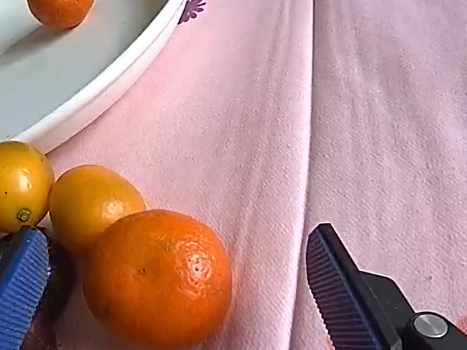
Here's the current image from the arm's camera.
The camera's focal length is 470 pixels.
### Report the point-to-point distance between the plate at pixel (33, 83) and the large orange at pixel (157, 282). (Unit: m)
0.198 meters

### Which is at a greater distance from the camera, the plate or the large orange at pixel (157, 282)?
the plate

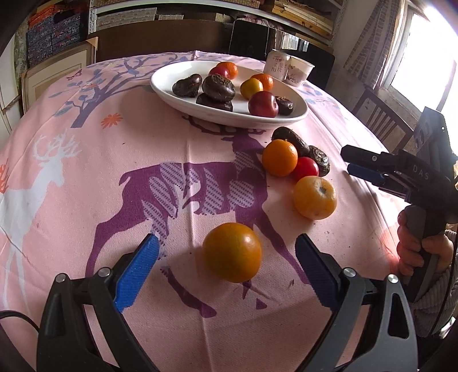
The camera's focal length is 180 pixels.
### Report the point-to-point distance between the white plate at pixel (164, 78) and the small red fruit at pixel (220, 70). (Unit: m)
0.095 meters

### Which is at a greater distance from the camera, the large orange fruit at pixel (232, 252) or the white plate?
the white plate

